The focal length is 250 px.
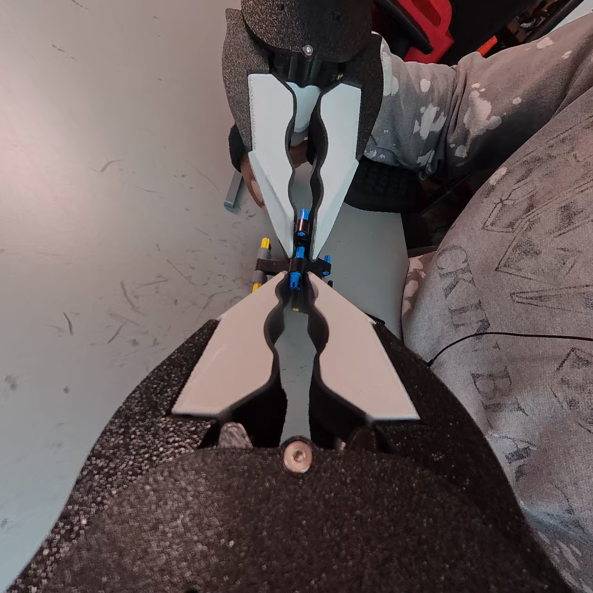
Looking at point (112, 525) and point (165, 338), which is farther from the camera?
point (165, 338)

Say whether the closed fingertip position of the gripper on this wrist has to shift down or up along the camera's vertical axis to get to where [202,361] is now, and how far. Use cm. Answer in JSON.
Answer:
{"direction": "down", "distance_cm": 3.5}

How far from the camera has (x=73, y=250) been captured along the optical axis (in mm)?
161

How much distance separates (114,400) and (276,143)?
17.3 cm

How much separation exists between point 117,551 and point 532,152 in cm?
34.5

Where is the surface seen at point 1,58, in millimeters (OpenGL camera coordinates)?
(-221, 178, -186)

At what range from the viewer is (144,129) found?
0.716ft

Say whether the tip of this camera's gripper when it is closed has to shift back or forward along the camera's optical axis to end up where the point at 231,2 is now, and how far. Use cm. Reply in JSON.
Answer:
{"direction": "forward", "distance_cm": 20.8}

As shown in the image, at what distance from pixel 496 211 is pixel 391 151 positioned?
0.151 m

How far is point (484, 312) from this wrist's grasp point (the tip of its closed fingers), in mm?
176

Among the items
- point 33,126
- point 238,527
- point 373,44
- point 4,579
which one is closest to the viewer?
point 238,527

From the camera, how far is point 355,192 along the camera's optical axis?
0.973 feet

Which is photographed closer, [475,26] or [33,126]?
[33,126]

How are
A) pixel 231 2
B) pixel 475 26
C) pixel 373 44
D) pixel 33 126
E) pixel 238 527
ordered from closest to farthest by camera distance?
pixel 238 527, pixel 373 44, pixel 33 126, pixel 231 2, pixel 475 26

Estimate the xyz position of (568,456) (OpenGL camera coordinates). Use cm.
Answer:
(17.4, -10.2, -15.9)

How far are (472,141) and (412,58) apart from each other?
724 mm

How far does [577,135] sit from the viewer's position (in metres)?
0.199

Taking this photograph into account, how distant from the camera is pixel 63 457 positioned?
4.96 inches

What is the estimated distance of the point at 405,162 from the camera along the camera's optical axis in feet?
1.091

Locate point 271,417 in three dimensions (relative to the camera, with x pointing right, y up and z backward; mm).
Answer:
(-18, -86, -176)

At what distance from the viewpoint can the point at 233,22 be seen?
0.436ft

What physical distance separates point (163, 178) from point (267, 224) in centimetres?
9.4

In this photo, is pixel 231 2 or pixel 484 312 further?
pixel 231 2

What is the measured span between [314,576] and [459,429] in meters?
0.045

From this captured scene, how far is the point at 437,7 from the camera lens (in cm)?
68.9

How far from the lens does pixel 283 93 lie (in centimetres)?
13.8

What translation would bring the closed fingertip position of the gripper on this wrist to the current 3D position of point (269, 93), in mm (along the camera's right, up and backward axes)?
(-15, 97, 16)
